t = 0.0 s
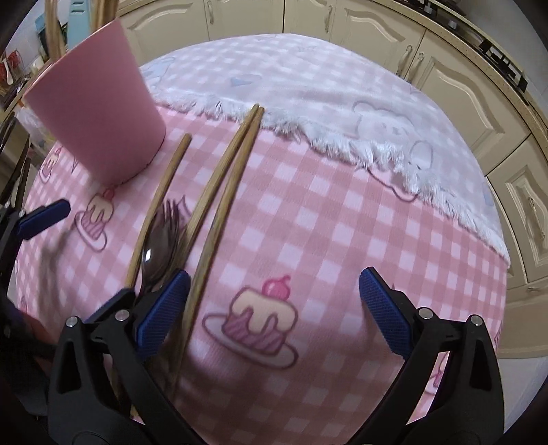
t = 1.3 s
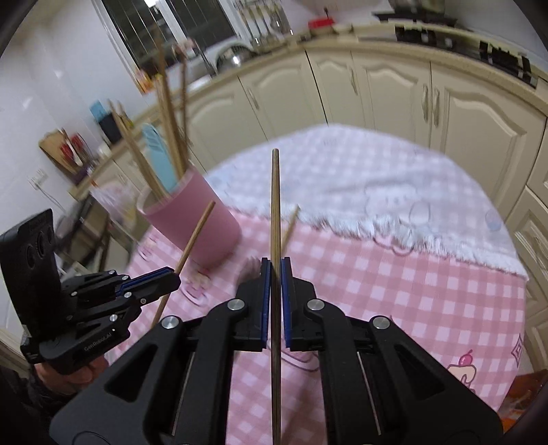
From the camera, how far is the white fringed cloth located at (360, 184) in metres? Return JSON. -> {"value_m": 0.247}
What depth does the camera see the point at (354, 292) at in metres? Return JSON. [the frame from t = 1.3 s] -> {"value_m": 0.173}
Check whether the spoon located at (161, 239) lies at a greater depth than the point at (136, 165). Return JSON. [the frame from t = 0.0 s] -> {"value": false}
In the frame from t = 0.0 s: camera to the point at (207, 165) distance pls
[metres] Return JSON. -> {"value_m": 0.139}
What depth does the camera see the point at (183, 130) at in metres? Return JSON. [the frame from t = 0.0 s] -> {"value_m": 0.152}
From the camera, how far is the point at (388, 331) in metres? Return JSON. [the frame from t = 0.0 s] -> {"value_m": 0.073}
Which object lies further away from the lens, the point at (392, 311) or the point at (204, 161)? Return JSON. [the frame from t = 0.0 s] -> {"value": "point at (204, 161)"}
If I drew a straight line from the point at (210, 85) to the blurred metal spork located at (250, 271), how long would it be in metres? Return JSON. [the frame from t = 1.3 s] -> {"value_m": 1.072}
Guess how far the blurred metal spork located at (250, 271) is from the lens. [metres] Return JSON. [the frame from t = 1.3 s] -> {"value_m": 0.226}
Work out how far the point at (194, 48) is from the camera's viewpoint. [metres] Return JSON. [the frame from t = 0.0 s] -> {"value_m": 0.218}
